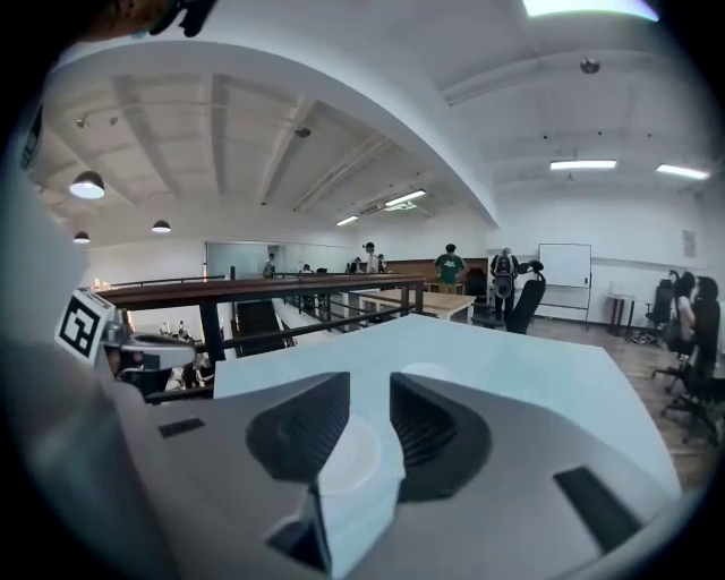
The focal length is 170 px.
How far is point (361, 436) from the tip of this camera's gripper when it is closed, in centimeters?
22.7

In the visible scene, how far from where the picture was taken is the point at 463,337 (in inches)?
25.80

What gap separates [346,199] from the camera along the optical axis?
17.672 feet

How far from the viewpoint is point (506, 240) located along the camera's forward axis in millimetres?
3389

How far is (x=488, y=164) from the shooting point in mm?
2706

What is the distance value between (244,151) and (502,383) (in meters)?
4.970

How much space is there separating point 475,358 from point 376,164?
4220 millimetres

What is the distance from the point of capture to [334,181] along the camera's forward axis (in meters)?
3.899

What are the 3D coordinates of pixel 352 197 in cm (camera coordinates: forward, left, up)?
(519.6, 49.5, 294.4)

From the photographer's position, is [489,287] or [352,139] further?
[489,287]

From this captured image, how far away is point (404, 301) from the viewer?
1.406m

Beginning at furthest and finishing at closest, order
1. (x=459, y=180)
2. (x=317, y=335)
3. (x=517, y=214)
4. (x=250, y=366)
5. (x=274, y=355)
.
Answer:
(x=517, y=214)
(x=317, y=335)
(x=459, y=180)
(x=274, y=355)
(x=250, y=366)

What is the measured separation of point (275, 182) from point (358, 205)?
9.262 ft

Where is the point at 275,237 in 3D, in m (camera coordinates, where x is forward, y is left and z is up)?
(5.035, 2.989, 1.634)

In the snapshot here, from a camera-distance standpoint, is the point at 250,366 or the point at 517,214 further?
the point at 517,214

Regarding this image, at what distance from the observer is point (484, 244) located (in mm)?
4026

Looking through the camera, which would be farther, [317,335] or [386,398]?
[317,335]

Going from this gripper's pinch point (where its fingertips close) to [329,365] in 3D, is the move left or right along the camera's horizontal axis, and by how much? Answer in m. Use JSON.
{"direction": "left", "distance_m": 0.106}

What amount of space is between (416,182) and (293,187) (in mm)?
3461

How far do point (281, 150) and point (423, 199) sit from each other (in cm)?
405.5

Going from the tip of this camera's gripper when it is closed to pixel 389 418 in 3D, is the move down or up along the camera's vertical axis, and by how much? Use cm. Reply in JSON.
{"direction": "down", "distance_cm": 19.3}

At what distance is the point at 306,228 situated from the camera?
525.9cm

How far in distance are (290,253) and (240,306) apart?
2312mm

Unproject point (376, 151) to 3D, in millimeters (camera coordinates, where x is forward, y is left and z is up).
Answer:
(2778, -166, 2630)

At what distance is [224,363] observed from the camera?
0.404m

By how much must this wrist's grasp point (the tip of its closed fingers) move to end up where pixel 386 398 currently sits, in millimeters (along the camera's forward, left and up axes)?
(226, -48, -187)

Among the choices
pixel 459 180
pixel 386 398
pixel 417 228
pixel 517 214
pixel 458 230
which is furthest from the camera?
pixel 417 228
